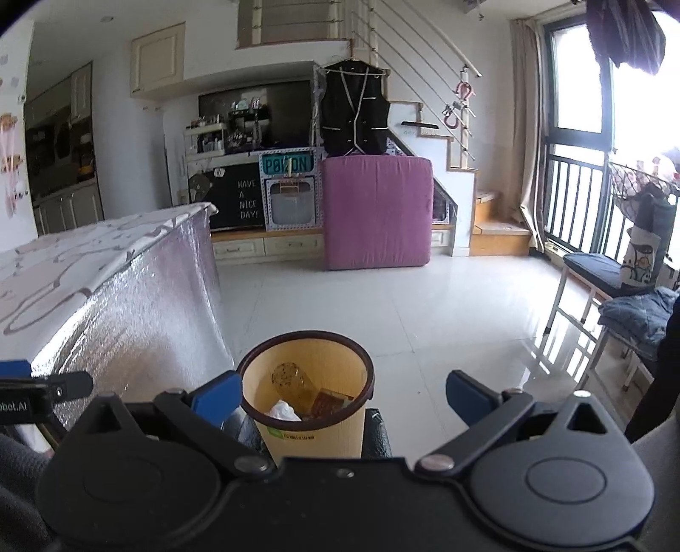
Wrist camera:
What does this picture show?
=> It shows a bright living room seen from behind a black gripper, with a yellowish bin holding some rubbish in front of it.
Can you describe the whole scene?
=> A home interior with a shiny floor has a staircase at the back and a large window on the right. A big purple padded block stands against the low cabinets, with a dark vest hanging above it. Chairs are by the window, and a table with a patterned, silver-sided cover is on the left.
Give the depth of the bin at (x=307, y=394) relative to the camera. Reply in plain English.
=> It's about 62 cm away.
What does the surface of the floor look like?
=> Pale, glossy tiles
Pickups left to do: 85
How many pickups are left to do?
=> There are 85 pickups left to do.
